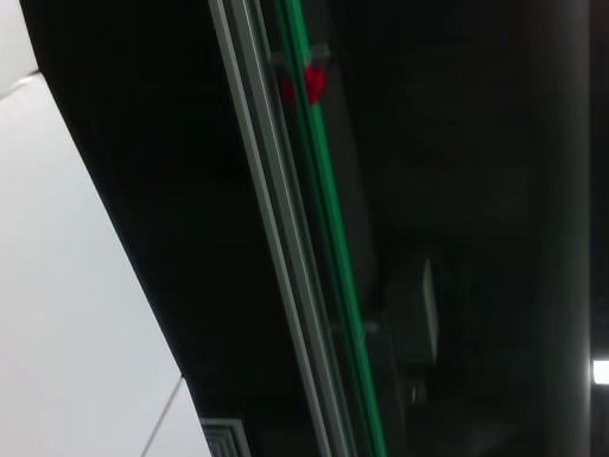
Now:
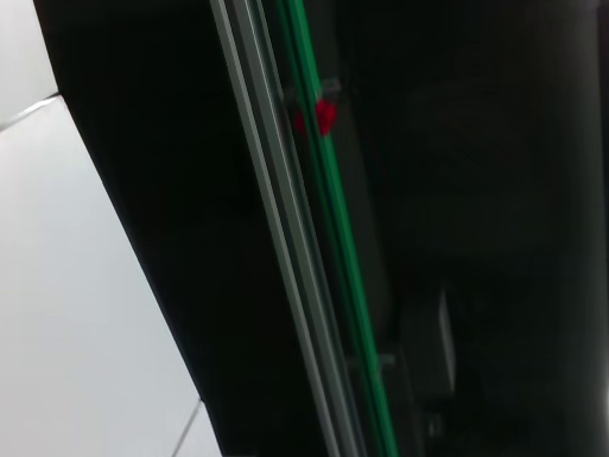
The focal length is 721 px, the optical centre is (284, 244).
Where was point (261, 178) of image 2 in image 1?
[249, 146]
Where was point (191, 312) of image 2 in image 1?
[178, 278]
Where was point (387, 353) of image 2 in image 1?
[371, 321]
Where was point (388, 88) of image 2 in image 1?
[379, 56]
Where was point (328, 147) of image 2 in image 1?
[316, 116]
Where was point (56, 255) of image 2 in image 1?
[36, 238]
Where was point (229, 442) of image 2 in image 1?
[215, 405]
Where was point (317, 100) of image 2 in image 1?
[306, 66]
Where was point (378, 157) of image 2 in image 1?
[367, 126]
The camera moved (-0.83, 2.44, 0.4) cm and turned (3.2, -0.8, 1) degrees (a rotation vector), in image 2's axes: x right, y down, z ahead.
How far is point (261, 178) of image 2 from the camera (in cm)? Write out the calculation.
Match in image 1: (249, 146)
Lens distortion: small
With the camera's turn undone = (249, 146) rotated by (-3.2, 0.8, -1) degrees = (258, 187)
Shift in y = 187 − 178 = 9 px, too small to triangulate
Depth ≈ 202.5 cm
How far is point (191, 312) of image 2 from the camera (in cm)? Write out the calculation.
Match in image 1: (178, 278)
Lens distortion: small
With the camera's turn undone = (178, 278) rotated by (-3.2, 0.8, -1) degrees = (189, 320)
Shift in y = 320 − 312 = 8 px, too small to triangulate
Depth ≈ 251.5 cm
